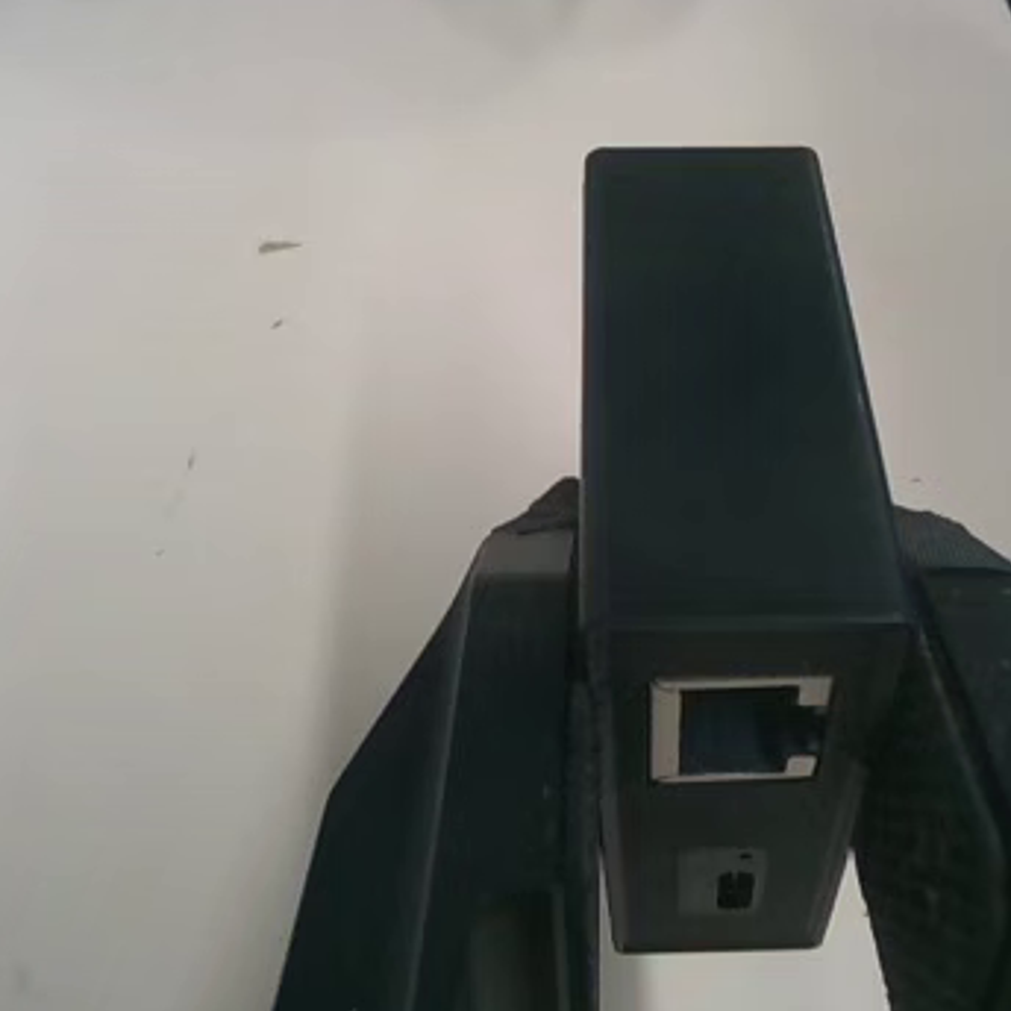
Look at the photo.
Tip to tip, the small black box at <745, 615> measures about 6.4 centimetres.
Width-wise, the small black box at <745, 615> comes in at 1.9 centimetres.
